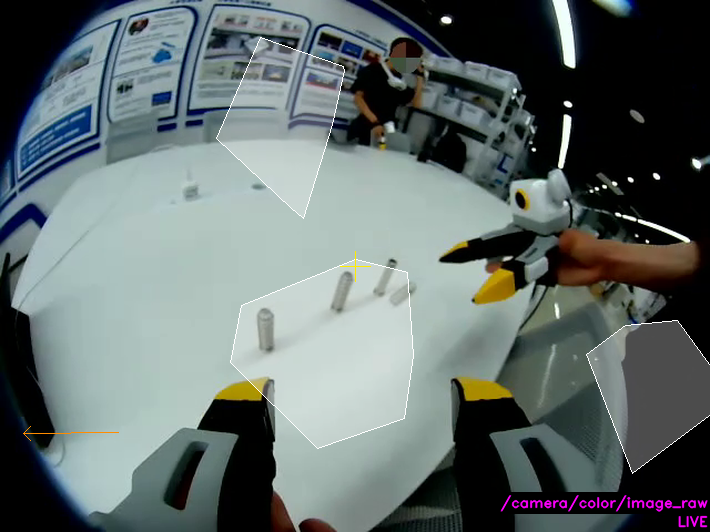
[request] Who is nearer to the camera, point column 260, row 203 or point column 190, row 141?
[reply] point column 260, row 203
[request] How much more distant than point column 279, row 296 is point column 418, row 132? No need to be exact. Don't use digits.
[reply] one hundred one inches
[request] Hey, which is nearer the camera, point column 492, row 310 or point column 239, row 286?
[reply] point column 239, row 286
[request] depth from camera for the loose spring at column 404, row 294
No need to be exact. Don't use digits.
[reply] thirteen inches
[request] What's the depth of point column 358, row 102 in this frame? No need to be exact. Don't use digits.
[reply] forty-nine inches
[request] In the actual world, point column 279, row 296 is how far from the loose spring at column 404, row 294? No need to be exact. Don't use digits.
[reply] seven inches
